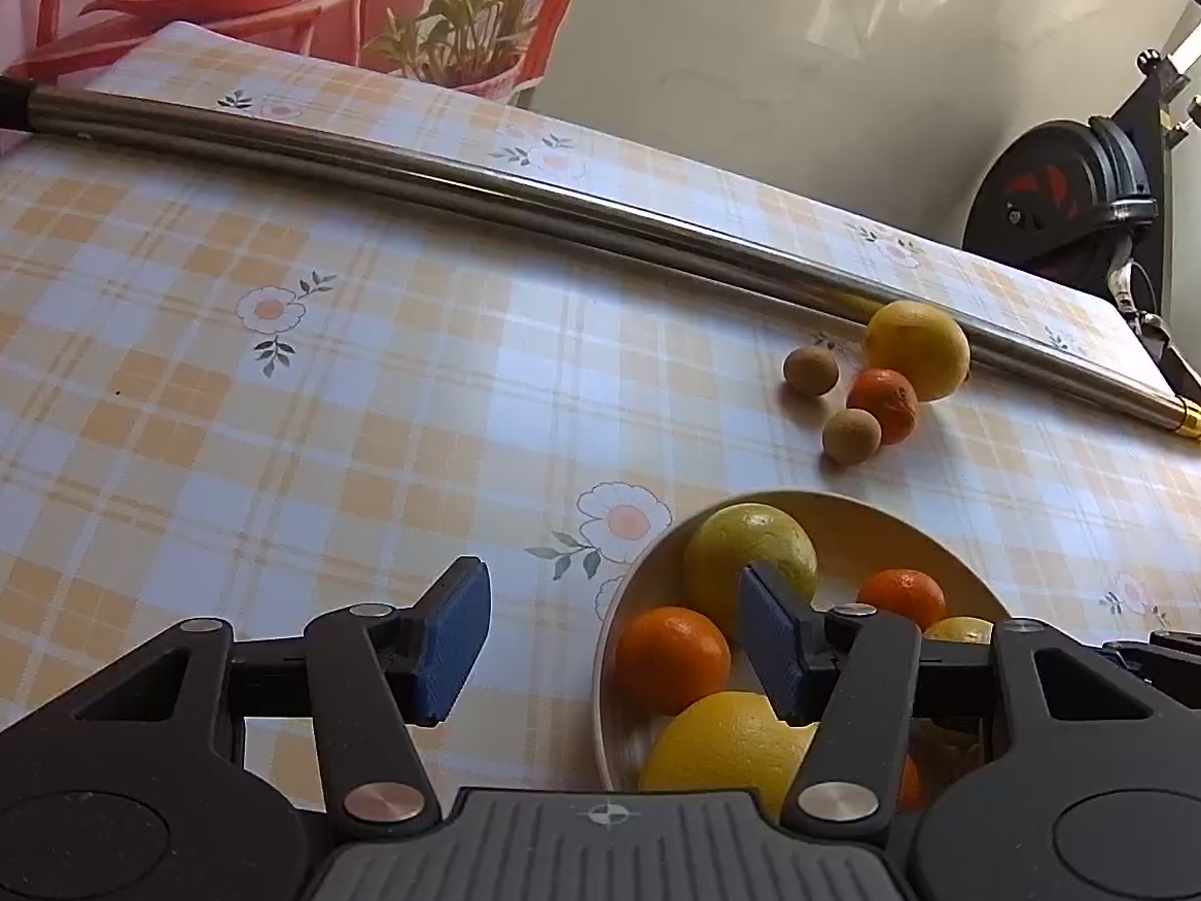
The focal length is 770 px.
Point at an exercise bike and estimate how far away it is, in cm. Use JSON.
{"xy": [1118, 211], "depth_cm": 105.6}
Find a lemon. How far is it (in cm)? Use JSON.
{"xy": [917, 350], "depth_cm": 38.4}
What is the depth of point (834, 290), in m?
0.432
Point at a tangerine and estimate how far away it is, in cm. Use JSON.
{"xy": [885, 405], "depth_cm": 36.4}
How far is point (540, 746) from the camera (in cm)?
22.3
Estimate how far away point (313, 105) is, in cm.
44.3
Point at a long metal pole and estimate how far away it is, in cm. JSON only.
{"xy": [440, 182], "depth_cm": 38.5}
